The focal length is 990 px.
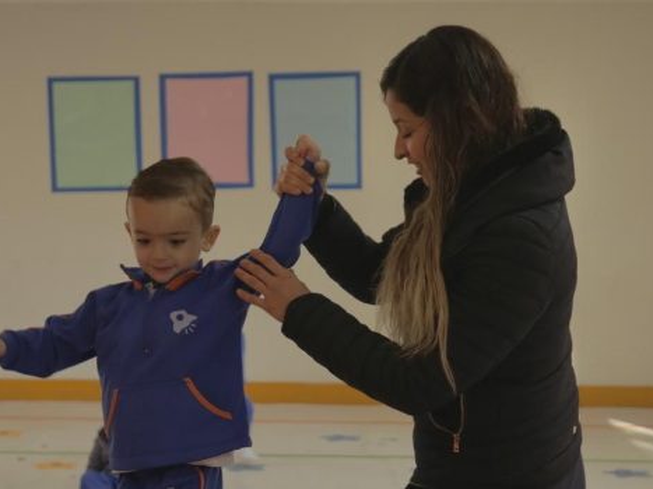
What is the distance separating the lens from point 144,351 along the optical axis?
190 centimetres

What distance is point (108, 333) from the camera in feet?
6.42

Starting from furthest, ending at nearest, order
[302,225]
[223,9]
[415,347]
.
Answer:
1. [223,9]
2. [302,225]
3. [415,347]

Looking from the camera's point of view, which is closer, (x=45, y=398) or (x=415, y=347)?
(x=415, y=347)

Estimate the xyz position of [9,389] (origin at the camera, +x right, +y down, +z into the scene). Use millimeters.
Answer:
(-1851, 844, 5715)

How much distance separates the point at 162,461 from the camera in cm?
185

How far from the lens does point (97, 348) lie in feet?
6.53

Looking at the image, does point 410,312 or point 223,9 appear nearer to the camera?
point 410,312

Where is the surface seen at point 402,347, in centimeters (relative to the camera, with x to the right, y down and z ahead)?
(12, 16, 157)

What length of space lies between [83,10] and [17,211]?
48.0 inches

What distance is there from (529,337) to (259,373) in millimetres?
4263

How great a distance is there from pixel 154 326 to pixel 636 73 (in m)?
4.40

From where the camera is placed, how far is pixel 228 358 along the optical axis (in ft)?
6.37

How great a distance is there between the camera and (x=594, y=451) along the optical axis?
471cm

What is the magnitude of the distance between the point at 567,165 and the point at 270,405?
4266 millimetres

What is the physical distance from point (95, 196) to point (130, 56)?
0.82 metres

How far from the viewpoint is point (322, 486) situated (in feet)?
13.3

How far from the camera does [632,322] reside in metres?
5.70

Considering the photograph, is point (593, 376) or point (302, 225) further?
point (593, 376)

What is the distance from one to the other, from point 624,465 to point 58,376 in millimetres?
3161

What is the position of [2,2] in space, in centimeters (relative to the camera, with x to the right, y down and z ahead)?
(-184, -138, 557)

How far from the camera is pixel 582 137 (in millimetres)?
5645

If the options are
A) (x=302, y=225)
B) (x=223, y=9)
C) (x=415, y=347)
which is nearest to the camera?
(x=415, y=347)
